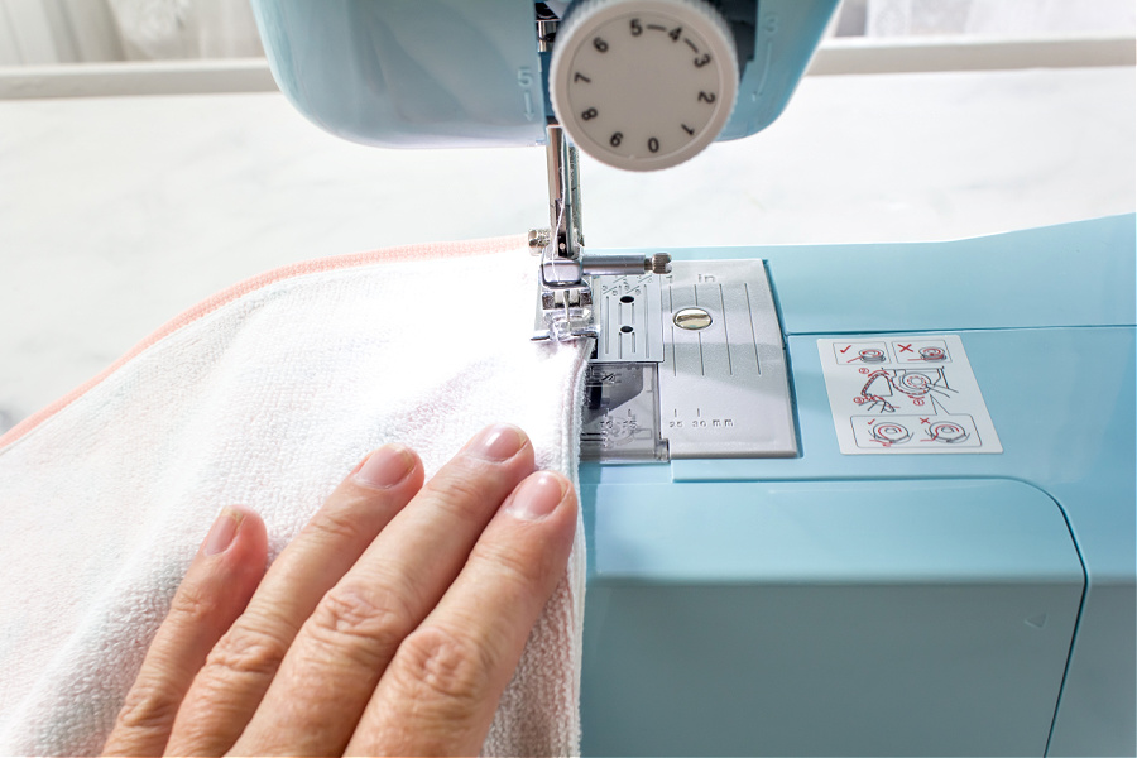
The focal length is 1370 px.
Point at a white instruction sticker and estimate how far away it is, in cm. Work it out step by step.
Location: (905, 396)
Endpoints: (821, 370), (993, 425)
Size in the image = sqrt((993 - 821)^2 + (425 - 370)^2) = 181 px
Actual size ≈ 4.8 cm
Distance = focal length * actual size / size in the image = 1370 * 4.8 / 181 = 36.3 cm
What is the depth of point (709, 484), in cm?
34.5
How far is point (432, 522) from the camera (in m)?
0.325
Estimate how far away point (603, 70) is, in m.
0.309
